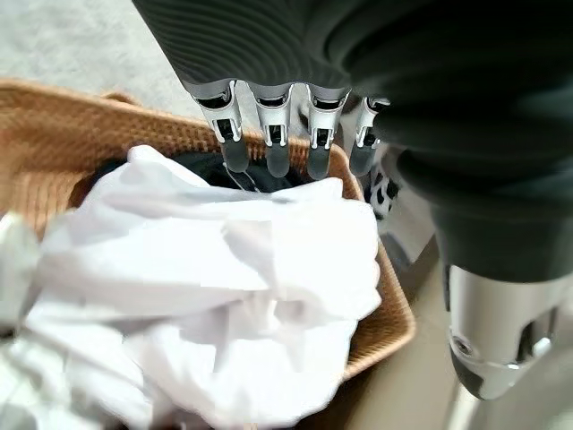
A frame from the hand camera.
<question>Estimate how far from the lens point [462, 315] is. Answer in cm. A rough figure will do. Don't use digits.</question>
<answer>Nine centimetres.</answer>
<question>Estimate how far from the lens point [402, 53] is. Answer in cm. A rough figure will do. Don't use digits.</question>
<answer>Five centimetres.</answer>
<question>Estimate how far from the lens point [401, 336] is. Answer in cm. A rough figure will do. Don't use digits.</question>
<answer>Thirty-six centimetres.</answer>
